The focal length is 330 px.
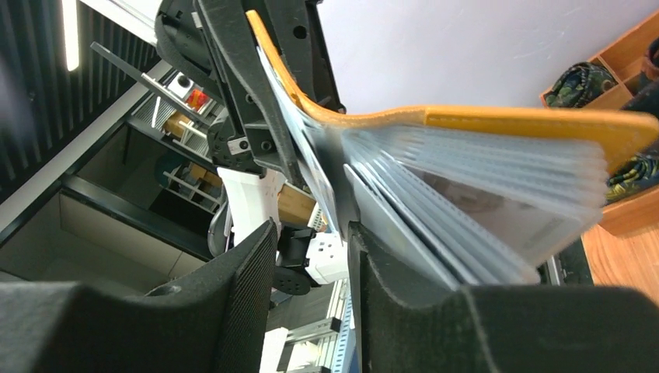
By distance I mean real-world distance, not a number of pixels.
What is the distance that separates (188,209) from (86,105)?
5.456 feet

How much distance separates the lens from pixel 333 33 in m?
0.58

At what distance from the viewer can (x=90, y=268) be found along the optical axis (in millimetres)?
3940

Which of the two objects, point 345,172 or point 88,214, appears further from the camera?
point 88,214

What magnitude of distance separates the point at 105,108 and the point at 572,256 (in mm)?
4690

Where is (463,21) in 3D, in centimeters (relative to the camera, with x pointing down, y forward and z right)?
(-25.4, 51.6, 21.3)

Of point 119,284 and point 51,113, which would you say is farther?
point 119,284

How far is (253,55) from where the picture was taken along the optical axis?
17.2 cm

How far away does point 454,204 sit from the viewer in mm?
89

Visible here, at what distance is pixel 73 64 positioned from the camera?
120.34 inches

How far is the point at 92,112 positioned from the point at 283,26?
14.799 ft

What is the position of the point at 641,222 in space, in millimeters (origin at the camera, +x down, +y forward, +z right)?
(41, 356, 338)

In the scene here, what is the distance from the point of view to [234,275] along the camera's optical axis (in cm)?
8.5

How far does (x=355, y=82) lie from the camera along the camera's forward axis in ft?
2.11

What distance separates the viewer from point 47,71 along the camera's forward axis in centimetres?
278.8

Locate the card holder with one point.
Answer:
[497, 120]

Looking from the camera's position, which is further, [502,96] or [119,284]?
[119,284]

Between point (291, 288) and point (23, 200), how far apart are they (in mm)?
3864
